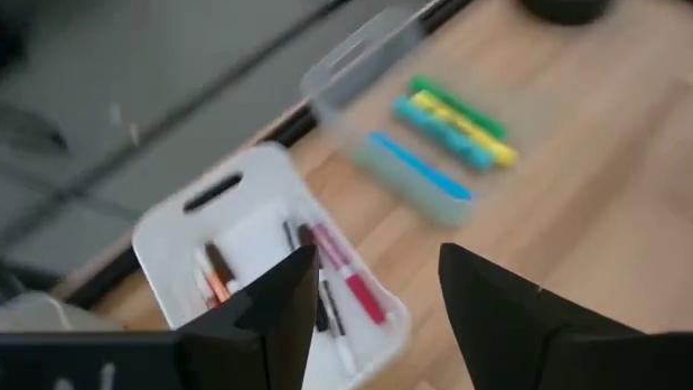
[request] How far away from the viewer does the white plastic bin at column 167, row 237 sit? A rough figure will do.
[reply] Approximately 12 inches
[request] Estimate depth: the spot at pixel column 115, row 42. A rough figure will do.
[reply] Approximately 71 inches
[request] In terms of depth, which comes first from the camera: the spot at pixel column 595, row 159 or the spot at pixel column 681, row 288?
[reply] The spot at pixel column 681, row 288
[request] how far is the white plastic bin at column 167, row 237 from the spot at pixel column 595, row 159 in real life
A rough figure will do.
[reply] Approximately 16 inches
[request] Can you tell me which is farther away, the spot at pixel column 199, row 184 or the spot at pixel column 476, row 154?
[reply] The spot at pixel column 476, row 154
[request] What's the depth of the spot at pixel column 391, row 47 in this frame? A rough figure will do.
[reply] Approximately 15 inches
[request] I need the actual distance from the spot at pixel column 681, row 288 to the spot at pixel column 391, row 47, not the on-screen one. A rough figure will do.
[reply] Approximately 14 inches
